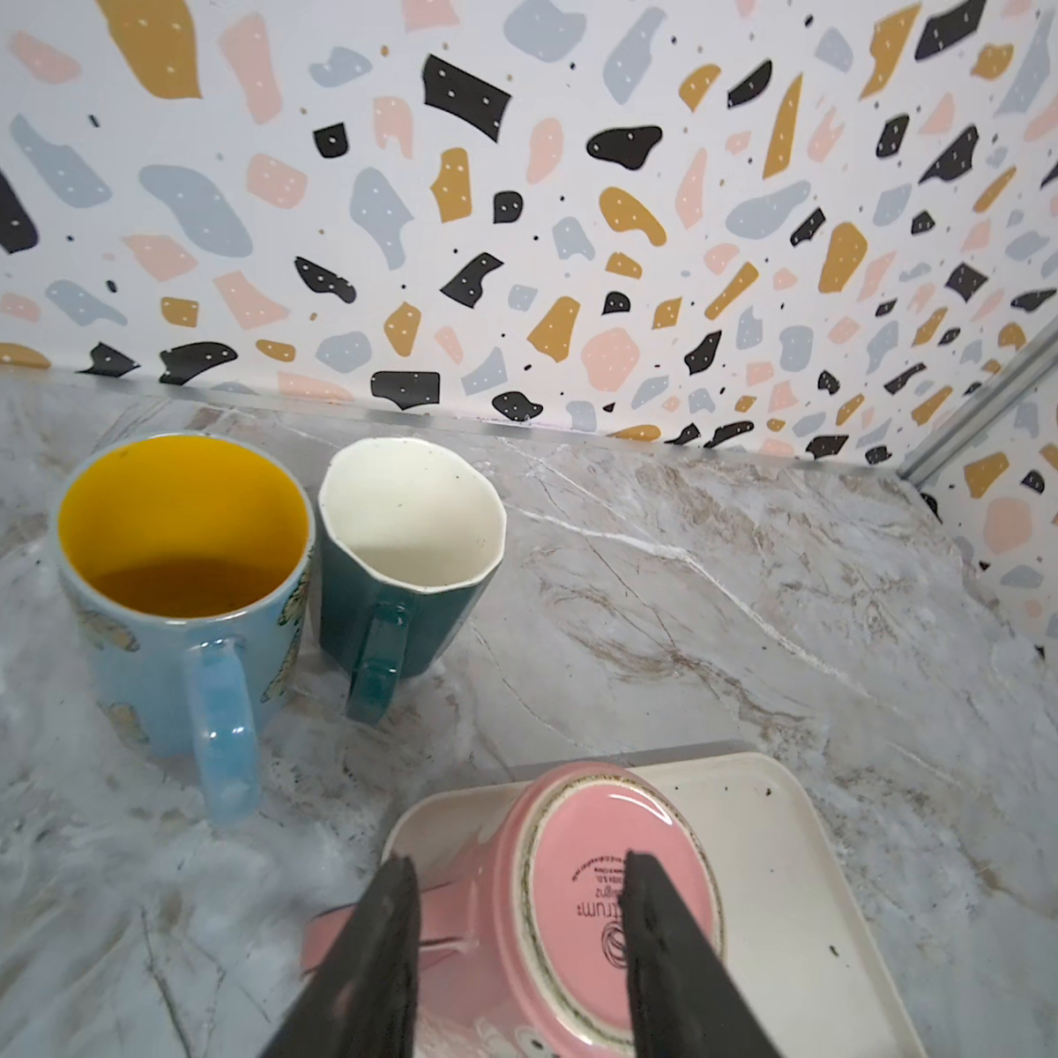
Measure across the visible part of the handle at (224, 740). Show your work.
True size ≈ 6.0 cm
Opposite edges: (208, 642), (238, 819)
Apparent size = √((238 - 208)² + (819 - 642)²) = 180 px
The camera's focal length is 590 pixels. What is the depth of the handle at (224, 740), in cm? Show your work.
Depth = focal length × true size / apparent size = 590 × 6.0 / 180 = 19.7 cm
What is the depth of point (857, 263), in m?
0.513
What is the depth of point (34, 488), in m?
0.324
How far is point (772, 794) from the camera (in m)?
0.381
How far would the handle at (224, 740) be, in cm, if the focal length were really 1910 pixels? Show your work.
Depth = focal length × true size / apparent size = 1910 × 6.0 / 180 = 63.7 cm
